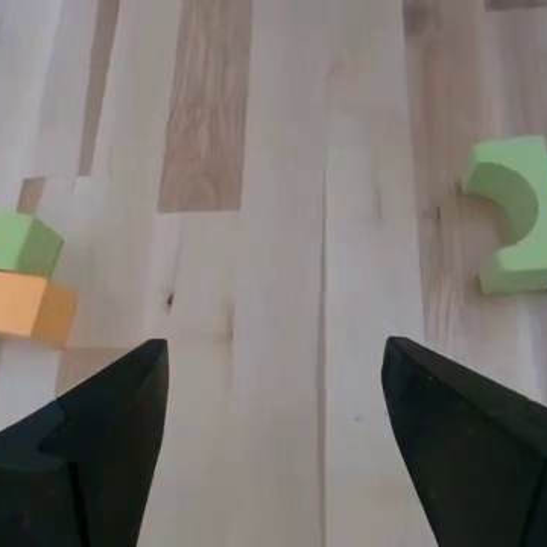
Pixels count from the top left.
If the orange bar were turned to face the green block near (514, 180), would it be facing to the left or right in the photo?
=> right
Suppose a toy car drives from the orange bar straight to the photo's left side. Does it have to cross the middle of the photo?
=> no
If the photo were a map with north at the top, would the orange bar be south of the green block near (514, 180)?
=> yes
